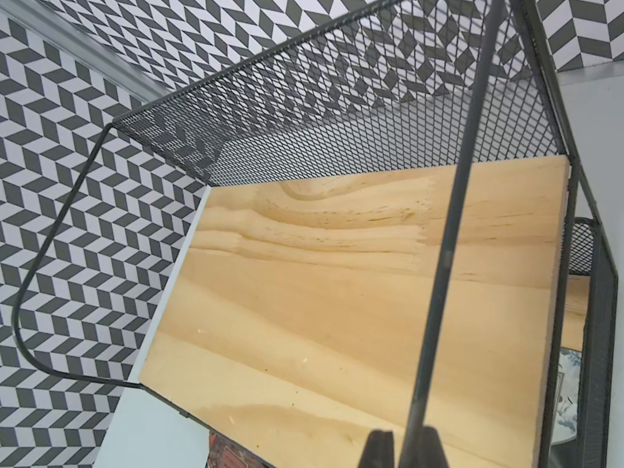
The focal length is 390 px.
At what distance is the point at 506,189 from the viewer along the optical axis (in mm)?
154

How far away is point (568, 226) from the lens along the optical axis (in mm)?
135

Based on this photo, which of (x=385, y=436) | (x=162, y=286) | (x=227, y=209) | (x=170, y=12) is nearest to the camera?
(x=385, y=436)

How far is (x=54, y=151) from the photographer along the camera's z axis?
66.3 cm

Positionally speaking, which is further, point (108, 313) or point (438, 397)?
point (108, 313)

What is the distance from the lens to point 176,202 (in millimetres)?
807

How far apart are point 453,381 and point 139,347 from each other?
76.5 cm

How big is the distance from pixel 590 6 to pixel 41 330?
2.707 feet

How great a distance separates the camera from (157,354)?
0.965 feet

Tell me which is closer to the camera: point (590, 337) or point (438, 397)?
point (438, 397)

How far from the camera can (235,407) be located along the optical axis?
0.219 m

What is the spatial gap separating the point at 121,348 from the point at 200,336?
58.4 centimetres

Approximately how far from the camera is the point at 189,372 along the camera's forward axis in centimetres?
26.0

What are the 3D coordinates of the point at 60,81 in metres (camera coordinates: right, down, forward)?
(-0.383, -0.223, 0.655)

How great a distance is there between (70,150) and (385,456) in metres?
0.735

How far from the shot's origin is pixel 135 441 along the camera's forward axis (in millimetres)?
588

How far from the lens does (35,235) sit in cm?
66.1

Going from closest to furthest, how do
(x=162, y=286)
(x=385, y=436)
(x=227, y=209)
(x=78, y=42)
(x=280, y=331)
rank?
(x=385, y=436) → (x=280, y=331) → (x=227, y=209) → (x=78, y=42) → (x=162, y=286)

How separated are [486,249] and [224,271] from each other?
179mm

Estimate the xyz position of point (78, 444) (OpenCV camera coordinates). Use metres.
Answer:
(-0.388, 0.332, 0.735)

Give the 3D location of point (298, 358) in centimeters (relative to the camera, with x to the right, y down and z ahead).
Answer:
(-0.5, 5.8, 19.9)

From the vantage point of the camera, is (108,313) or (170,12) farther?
(108,313)

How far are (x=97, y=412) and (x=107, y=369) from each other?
0.228 ft
